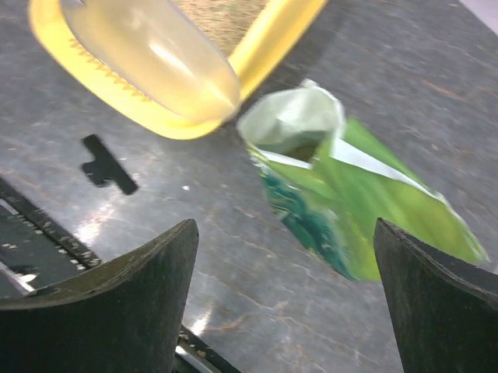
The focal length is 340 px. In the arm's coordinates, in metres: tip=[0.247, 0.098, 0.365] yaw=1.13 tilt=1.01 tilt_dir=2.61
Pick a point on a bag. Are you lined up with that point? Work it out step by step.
Bag: at (340, 184)
Where the gripper would land, going straight down: (256, 228)
Offset right in the picture ≈ 0.058 m
Offset up in the picture ≈ 0.033 m
Picture right, in the arm's axes = (cos(yaw), sin(yaw)) = (cos(1.13), sin(1.13)) = (0.427, 0.904)
Picture up, in the arm's axes = (-sin(yaw), cos(yaw)) = (-0.904, 0.427)
Move = offset right × picture right + offset up × picture up = 0.058 × (0.427, 0.904) + 0.033 × (-0.904, 0.427) = (-0.005, 0.067) m
Goal = tip + move = (0.247, 0.098) + (-0.005, 0.067) = (0.242, 0.165) m
Length of the move = √((-0.005)² + 0.067²) = 0.067 m
Lined up (within 0.02 m)? 0.067 ≥ 0.02, so no
